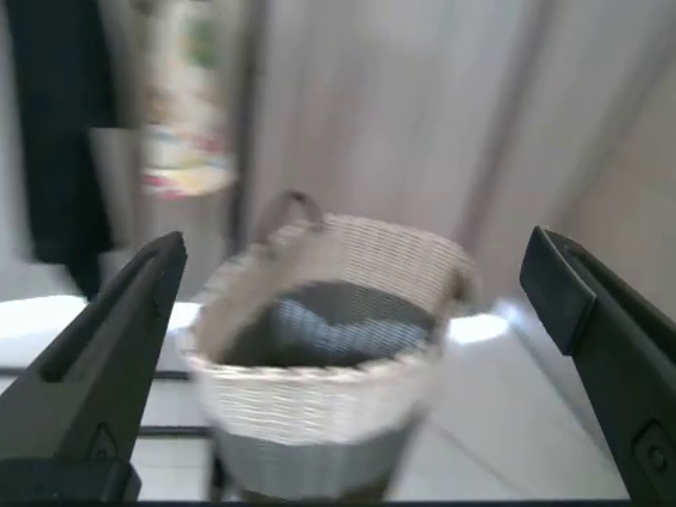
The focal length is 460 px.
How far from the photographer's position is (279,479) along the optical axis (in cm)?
62.2

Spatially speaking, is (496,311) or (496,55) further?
(496,311)

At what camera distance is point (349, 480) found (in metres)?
0.651

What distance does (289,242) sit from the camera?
81.5 cm

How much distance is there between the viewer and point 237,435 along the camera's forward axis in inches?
22.54

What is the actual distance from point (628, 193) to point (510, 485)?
2.330ft

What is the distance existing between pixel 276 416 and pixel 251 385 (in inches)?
2.25

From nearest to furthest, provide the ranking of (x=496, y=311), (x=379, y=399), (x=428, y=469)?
(x=379, y=399) → (x=428, y=469) → (x=496, y=311)

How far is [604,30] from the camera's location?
37.67 inches

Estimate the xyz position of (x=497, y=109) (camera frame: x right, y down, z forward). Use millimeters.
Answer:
(352, -320, 1017)

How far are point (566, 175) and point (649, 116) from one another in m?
0.206

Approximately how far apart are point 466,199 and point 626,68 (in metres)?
0.436

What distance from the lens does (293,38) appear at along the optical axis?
2.870 ft

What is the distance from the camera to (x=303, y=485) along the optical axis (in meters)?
0.631

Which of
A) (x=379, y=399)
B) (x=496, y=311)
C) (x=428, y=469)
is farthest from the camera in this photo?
(x=496, y=311)

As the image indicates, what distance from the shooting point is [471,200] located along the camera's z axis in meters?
1.131

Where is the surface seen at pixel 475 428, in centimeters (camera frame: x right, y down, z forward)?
(30.7, 39.3, 102.9)

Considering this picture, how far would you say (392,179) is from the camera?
3.474 ft

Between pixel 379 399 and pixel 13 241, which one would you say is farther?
pixel 13 241

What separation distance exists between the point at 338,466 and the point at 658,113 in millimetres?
1010

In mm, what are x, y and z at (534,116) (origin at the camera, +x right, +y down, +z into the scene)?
(443, -311, 1041)

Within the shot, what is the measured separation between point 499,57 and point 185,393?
96.4 cm

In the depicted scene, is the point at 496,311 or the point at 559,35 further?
the point at 496,311
